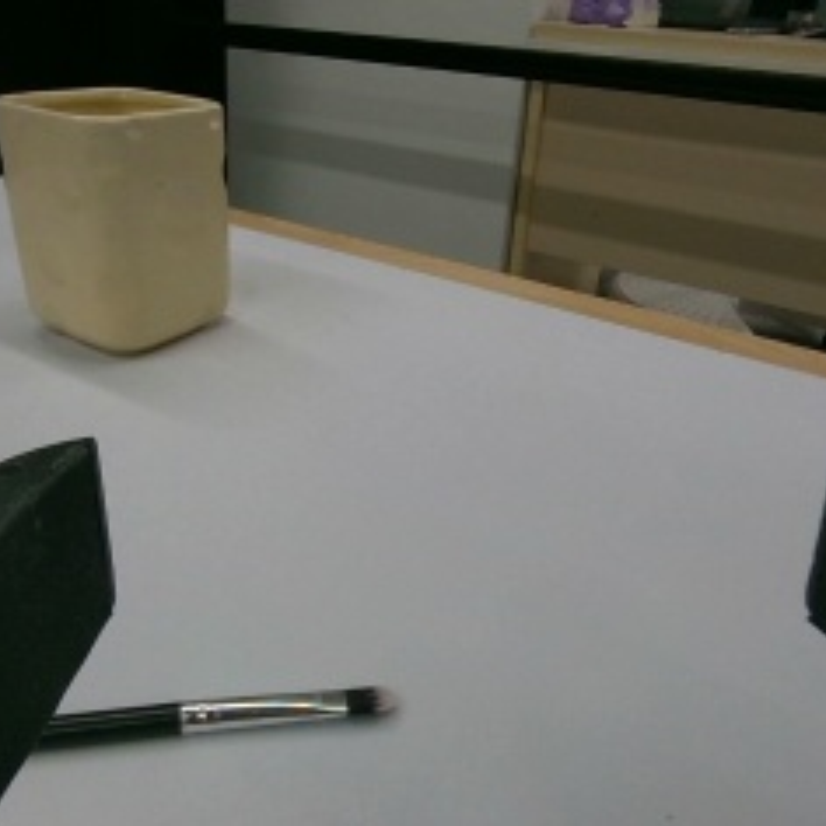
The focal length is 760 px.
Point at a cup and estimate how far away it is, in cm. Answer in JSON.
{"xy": [117, 215], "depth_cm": 32.4}
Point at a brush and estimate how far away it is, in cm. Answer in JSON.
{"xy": [229, 715], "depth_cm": 18.5}
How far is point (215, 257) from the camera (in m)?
0.376
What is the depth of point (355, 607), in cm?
22.4
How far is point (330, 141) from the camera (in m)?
1.692
